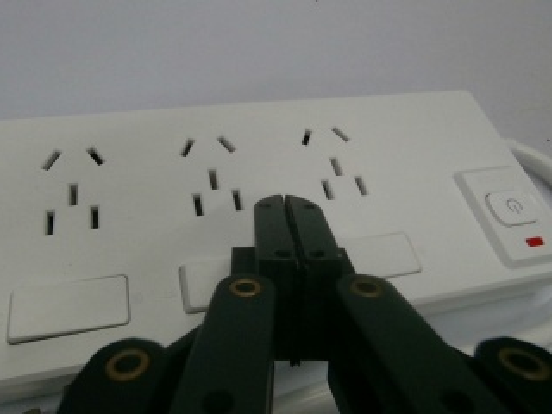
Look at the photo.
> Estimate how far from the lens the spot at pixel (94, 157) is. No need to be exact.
About 0.12 m.
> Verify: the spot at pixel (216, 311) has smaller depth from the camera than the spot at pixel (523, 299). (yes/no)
Yes
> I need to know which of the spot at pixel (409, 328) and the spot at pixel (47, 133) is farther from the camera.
The spot at pixel (47, 133).
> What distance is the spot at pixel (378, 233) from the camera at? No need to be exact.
Approximately 0.12 m.
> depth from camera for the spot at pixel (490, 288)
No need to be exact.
0.12 m.
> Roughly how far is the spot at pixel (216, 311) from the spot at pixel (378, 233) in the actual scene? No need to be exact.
It comes to 0.07 m.
